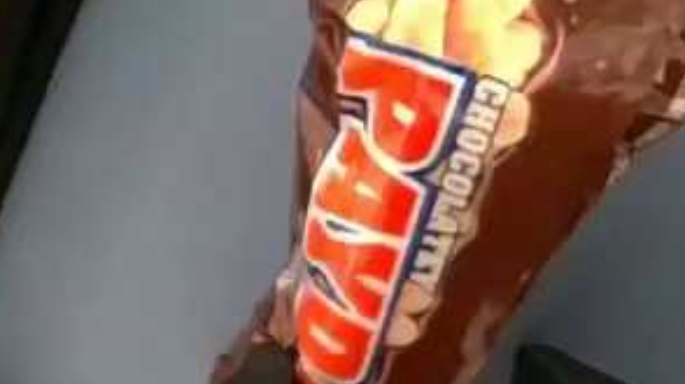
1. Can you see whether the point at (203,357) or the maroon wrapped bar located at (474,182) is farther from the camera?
The point at (203,357)
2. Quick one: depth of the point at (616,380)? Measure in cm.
8.9 cm
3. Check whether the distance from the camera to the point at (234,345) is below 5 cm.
No
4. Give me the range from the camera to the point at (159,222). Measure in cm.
11.7 cm
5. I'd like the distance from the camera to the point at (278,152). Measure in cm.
10.9 cm
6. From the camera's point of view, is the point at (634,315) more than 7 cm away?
Yes
